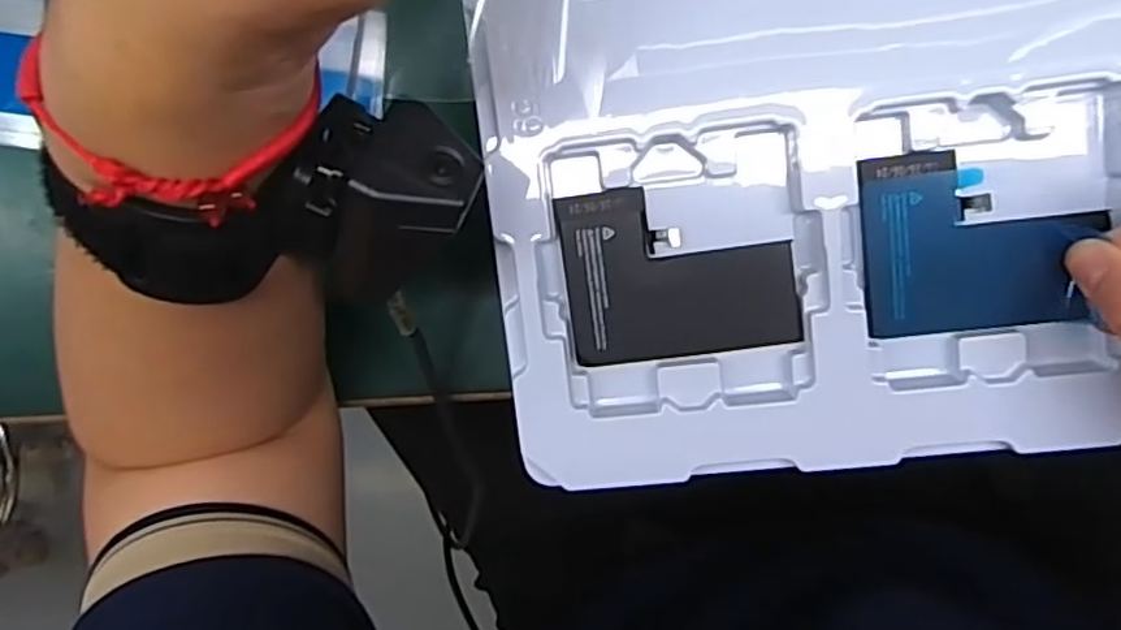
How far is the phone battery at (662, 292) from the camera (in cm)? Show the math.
Endpoints: (565, 276), (795, 276)
True span ≈ 7.8 cm
Apparent span = 795 - 565 = 230 px
Focal length ≈ 770 px
Depth = focal length · true span / apparent span = 770 · 7.8 / 230 = 26.1 cm
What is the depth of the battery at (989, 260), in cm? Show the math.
Endpoints: (860, 227), (1109, 227)
True span ≈ 8.1 cm
Apparent span = 1109 - 860 = 249 px
Depth = focal length · true span / apparent span = 770 · 8.1 / 249 = 25.0 cm
